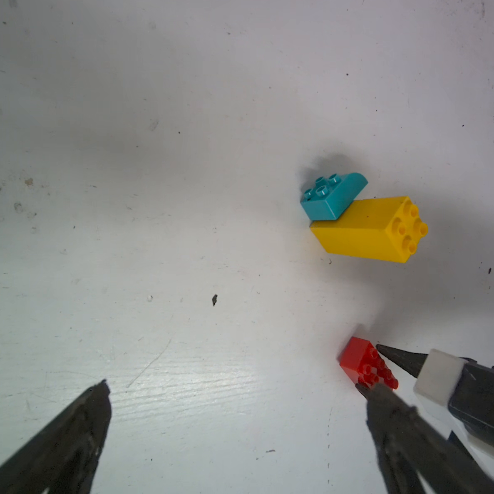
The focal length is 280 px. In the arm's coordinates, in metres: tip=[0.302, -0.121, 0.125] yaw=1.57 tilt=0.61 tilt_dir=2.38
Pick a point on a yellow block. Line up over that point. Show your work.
Yellow block: pixel (380, 229)
Going straight down, the gripper lands at: (166, 308)
Gap right in the image ≈ 0.129 m
Gap up in the image ≈ 0.053 m
Image right, in the arm's axes = (cos(yaw), sin(yaw)) = (cos(1.57), sin(1.57)) = (0.001, 1.000)
Image up, in the arm's axes = (-sin(yaw), cos(yaw)) = (-1.000, 0.001)
Move = gap right × image right + gap up × image up = 0.129 × (0.001, 1.000) + 0.053 × (-1.000, 0.001) = (-0.053, 0.129) m
Goal = tip + move = (0.302, -0.121) + (-0.053, 0.129) = (0.249, 0.008) m
Length of the move = √((-0.053)² + 0.129²) = 0.139 m
Lined up before moving (within 0.02 m)? 0.139 ≥ 0.02, so no
